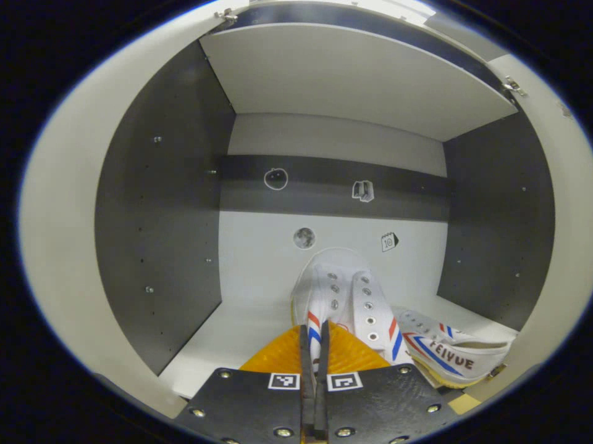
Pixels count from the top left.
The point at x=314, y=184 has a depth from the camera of 227 mm.
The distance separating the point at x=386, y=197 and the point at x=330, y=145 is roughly 105 mm.
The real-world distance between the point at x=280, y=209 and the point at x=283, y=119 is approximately 132 mm.
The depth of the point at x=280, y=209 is 228 mm.
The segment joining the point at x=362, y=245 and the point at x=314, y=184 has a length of 105 mm.
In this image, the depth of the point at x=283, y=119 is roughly 220 mm.
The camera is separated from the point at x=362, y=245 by 238 mm.
